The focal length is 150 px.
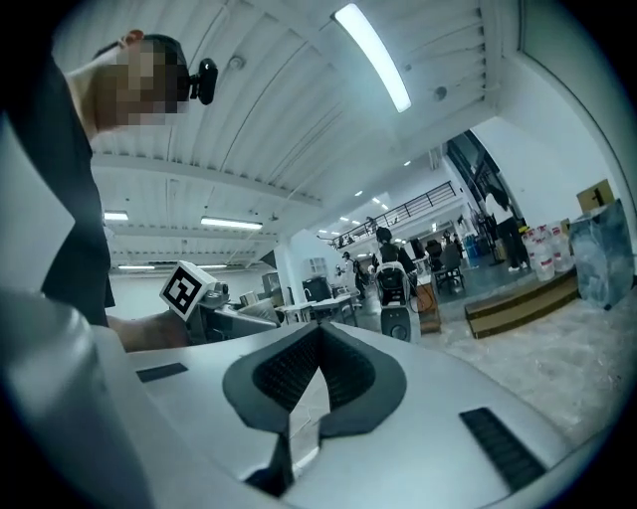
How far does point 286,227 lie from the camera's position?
4203 mm

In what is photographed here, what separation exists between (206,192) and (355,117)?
2492 millimetres

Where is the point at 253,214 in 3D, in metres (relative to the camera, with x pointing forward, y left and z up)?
(3.139, 1.457, 0.821)

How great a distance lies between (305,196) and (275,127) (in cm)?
162.1

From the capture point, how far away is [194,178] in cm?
150.2

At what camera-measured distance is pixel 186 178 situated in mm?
1448

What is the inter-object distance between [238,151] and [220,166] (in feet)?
1.194

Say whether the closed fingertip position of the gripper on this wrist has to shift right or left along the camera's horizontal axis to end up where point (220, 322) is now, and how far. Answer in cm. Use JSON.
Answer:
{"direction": "left", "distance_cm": 12.6}

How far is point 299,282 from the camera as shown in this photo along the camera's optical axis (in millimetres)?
4113

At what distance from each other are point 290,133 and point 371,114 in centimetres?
109.0

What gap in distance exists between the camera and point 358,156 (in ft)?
7.410

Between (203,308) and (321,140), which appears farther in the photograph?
(321,140)

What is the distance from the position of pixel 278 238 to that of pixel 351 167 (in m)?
2.966

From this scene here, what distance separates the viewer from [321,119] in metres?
1.482

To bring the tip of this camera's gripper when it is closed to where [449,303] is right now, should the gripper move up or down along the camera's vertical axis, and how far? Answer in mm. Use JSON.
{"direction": "down", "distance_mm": 741}

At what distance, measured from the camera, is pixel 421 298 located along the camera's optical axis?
1.798 m

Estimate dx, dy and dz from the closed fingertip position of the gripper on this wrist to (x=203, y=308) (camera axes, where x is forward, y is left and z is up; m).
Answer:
(0.061, 0.149, -0.025)

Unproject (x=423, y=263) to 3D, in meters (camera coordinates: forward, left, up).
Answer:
(2.732, -2.158, -0.266)

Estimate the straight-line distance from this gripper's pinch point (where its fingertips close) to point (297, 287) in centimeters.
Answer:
408.1

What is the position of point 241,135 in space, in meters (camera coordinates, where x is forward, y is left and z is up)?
(1.393, 0.909, 1.358)

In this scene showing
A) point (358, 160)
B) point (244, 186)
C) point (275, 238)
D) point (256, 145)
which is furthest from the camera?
point (275, 238)

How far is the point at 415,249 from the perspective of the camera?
10.187ft

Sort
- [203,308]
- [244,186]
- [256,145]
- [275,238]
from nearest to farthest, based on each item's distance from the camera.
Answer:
[203,308]
[256,145]
[244,186]
[275,238]

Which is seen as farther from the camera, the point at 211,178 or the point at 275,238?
the point at 275,238

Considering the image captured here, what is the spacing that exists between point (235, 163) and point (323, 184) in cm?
164.9

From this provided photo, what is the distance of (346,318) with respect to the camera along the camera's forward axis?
2753 mm

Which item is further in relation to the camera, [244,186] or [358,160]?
[358,160]
